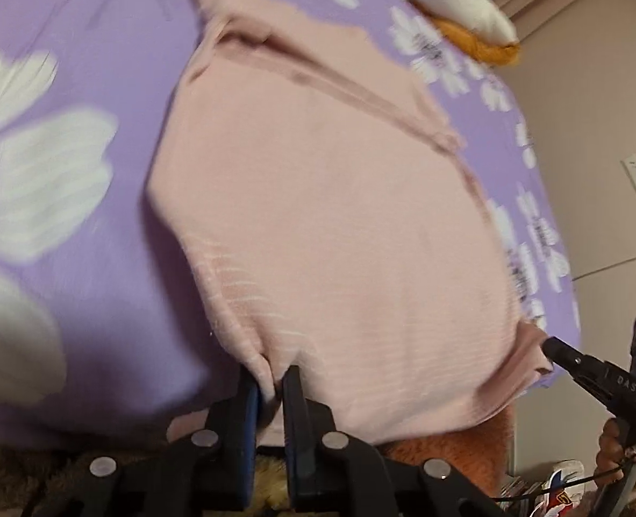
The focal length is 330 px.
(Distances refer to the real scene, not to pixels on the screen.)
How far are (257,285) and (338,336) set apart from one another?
0.052 metres

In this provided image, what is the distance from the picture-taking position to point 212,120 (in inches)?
6.71

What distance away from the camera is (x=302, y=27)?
1.029ft

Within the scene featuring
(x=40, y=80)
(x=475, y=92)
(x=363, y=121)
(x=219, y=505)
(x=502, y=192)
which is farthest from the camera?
(x=475, y=92)

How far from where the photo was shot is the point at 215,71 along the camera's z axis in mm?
192

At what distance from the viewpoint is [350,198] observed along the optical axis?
0.692ft

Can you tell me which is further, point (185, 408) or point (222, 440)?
point (185, 408)

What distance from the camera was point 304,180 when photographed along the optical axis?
192 millimetres

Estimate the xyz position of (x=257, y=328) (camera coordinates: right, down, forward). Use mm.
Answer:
(-22, 25, 116)

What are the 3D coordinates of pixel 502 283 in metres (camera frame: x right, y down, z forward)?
(0.203, 0.022, 0.319)

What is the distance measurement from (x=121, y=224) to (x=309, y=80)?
8.19 inches

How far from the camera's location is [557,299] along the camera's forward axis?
52.4 cm

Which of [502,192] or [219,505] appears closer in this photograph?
[219,505]

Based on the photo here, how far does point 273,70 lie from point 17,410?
272 millimetres

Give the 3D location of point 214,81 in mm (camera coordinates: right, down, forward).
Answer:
(-63, -118, 186)

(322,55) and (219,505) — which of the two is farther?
(322,55)

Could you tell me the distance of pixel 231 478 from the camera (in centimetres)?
6.0

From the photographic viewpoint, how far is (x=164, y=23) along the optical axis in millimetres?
195

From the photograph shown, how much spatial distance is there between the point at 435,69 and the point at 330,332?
1.998 ft

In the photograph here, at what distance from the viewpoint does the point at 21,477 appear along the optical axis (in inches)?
2.69

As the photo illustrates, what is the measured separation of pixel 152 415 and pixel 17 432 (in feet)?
0.200

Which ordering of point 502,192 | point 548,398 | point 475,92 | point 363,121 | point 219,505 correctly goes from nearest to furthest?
point 219,505
point 363,121
point 502,192
point 475,92
point 548,398

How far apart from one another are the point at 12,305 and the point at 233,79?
0.190 meters
